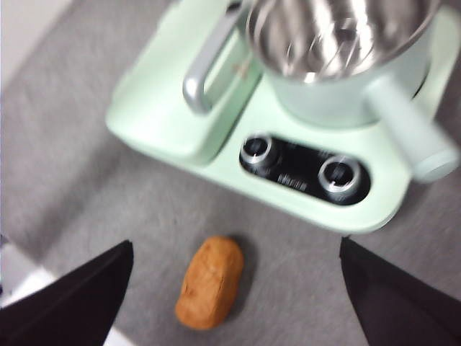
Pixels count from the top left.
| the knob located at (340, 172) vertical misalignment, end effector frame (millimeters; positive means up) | -31 |
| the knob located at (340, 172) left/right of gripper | right |
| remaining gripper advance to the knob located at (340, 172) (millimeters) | 160 |
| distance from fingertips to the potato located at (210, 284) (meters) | 0.210 |
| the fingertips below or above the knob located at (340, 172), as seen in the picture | below |
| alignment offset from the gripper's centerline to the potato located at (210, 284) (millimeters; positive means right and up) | [-26, -144] |
